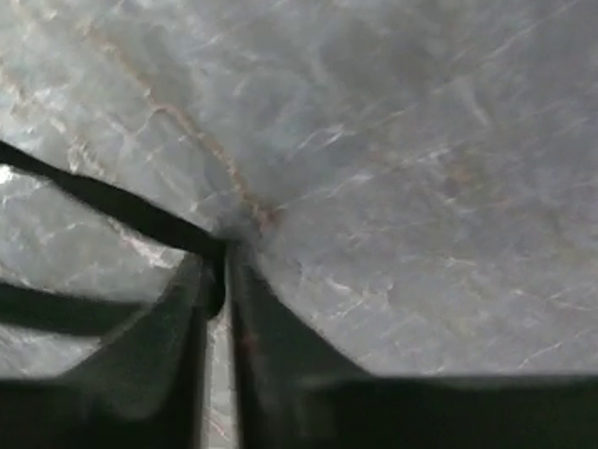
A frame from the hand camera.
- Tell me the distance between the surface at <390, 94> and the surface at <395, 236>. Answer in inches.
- The actual distance between the surface at <390, 94> and the surface at <395, 236> is close to 1.4 inches.
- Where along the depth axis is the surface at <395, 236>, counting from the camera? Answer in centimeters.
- The estimated depth of the surface at <395, 236> from the camera is 14.3 centimeters.
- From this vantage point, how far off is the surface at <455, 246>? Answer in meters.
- Along the camera's viewing axis, the surface at <455, 246> is 0.144 meters out.
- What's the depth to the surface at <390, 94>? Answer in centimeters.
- Along the camera's viewing axis, the surface at <390, 94> is 11.7 centimeters out.
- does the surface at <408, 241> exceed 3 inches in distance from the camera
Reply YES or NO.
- YES
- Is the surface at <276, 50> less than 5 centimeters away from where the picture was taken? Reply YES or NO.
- NO
